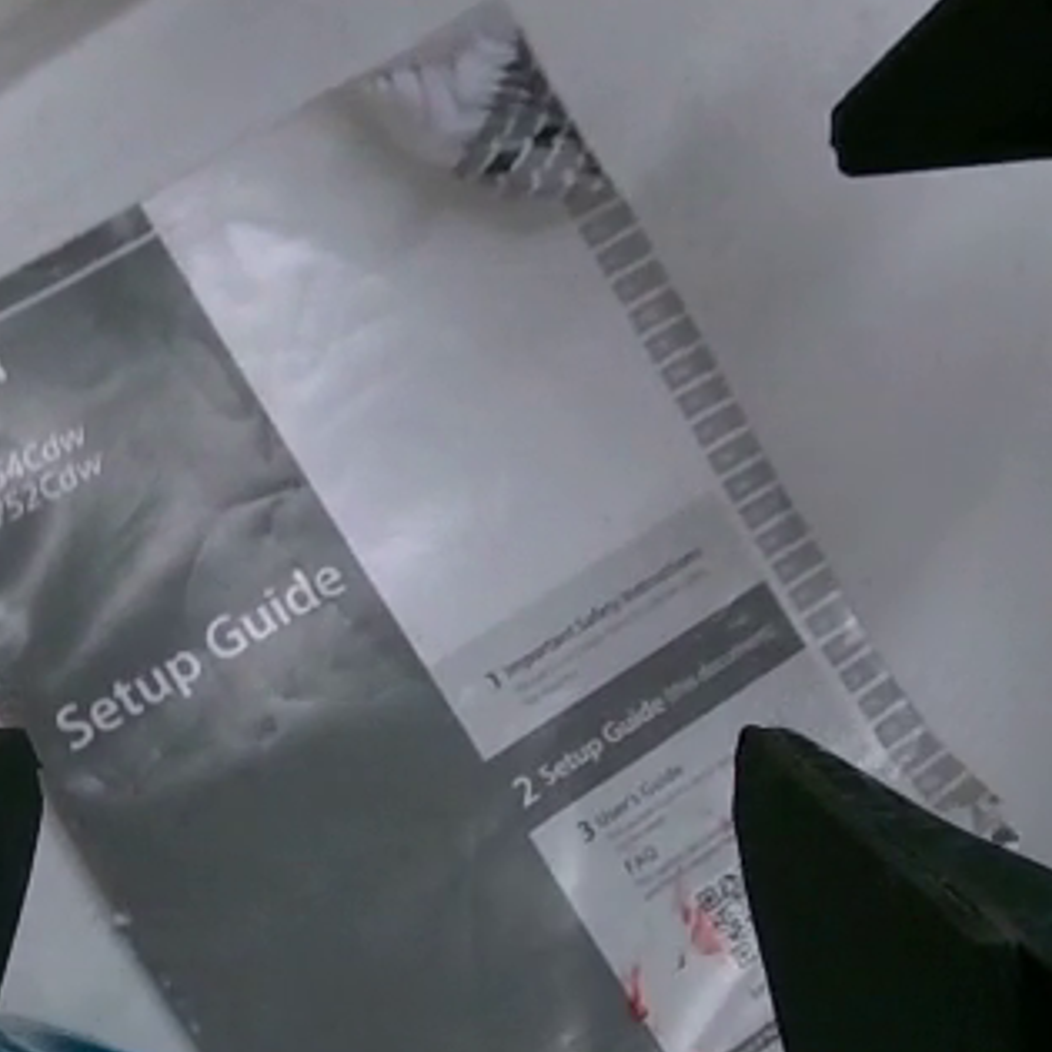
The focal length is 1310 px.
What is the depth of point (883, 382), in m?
0.35
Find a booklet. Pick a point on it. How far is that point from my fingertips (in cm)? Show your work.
Where the fingertips would meet: at (375, 756), depth ~ 14.9 cm
Booklet: at (338, 495), depth ~ 31.4 cm
Ahead = object depth - fingertip depth = 31.4 - 14.9 = 16.5 cm
Right of the fingertips ~ -1.5 cm
Down from the fingertips ~ -4.4 cm
Total distance = sqrt(ahead**2 + right**2 + down**2) = sqrt(16.5**2 + (-1.5)**2 + (-4.4)**2) = 17.1 cm
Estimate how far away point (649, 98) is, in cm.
35.6
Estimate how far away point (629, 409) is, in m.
0.32
